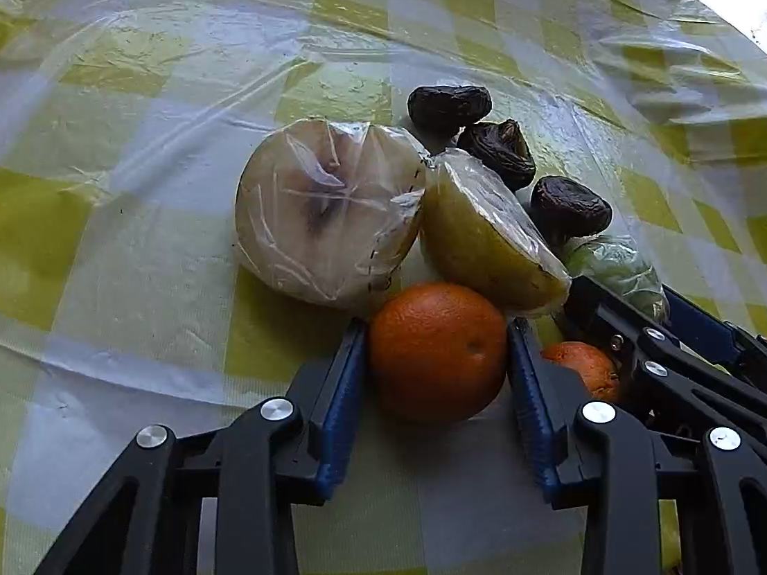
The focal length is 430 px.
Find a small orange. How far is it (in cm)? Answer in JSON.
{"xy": [437, 339], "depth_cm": 10.5}
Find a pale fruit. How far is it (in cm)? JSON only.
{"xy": [329, 199], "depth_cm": 12.4}
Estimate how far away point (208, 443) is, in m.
0.069
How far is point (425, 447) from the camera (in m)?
0.118
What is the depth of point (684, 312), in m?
0.173
